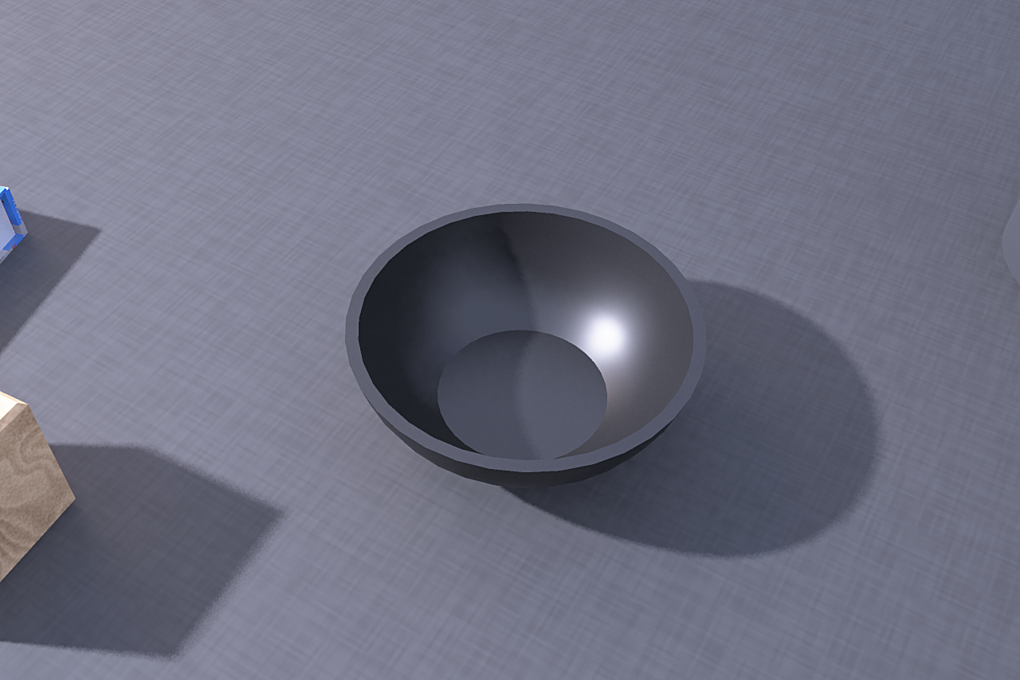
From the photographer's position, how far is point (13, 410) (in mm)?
220

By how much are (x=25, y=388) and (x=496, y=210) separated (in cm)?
12.7

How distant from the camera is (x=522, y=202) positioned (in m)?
0.323

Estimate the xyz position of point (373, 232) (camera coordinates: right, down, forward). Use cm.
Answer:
(-3.9, -3.1, 31.3)

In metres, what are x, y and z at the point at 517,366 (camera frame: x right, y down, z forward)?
(0.002, 0.007, 0.275)

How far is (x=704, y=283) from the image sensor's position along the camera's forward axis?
302 mm

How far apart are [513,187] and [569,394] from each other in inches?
3.32

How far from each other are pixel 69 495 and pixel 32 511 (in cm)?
1.1

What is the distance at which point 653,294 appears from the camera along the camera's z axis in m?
0.267

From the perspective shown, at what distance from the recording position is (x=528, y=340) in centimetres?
28.1

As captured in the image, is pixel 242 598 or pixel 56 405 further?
pixel 56 405

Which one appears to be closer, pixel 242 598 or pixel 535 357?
pixel 242 598

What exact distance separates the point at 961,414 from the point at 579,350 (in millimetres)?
97

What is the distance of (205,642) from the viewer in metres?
0.228

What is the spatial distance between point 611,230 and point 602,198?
55 millimetres

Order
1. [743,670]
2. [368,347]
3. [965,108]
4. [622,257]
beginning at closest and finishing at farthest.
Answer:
1. [743,670]
2. [368,347]
3. [622,257]
4. [965,108]

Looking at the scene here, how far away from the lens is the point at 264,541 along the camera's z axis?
0.801ft

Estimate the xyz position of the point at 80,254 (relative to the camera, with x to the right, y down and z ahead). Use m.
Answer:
(-0.121, -0.024, 0.304)

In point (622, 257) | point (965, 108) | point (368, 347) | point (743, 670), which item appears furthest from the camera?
point (965, 108)

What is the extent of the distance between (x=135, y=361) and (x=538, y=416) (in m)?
0.105

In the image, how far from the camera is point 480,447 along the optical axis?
0.846 feet

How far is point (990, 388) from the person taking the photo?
27.9cm

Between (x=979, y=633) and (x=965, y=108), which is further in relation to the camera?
(x=965, y=108)
